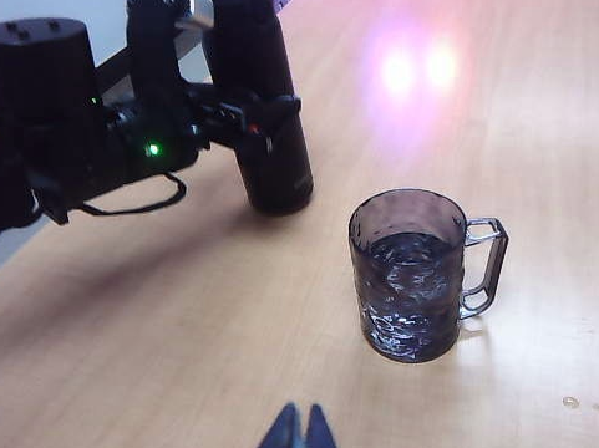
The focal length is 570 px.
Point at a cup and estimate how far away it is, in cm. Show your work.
Location: (410, 237)
Endpoints: (428, 191), (428, 360)
Size in pixels = 360 - 191 = 169 px
Real size: about 11.7 cm
Distance = focal length * real size / size in pixels = 570 * 11.7 / 169 = 39.5 cm
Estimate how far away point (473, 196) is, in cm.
53.9
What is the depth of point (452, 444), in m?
0.347
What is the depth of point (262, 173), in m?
0.509
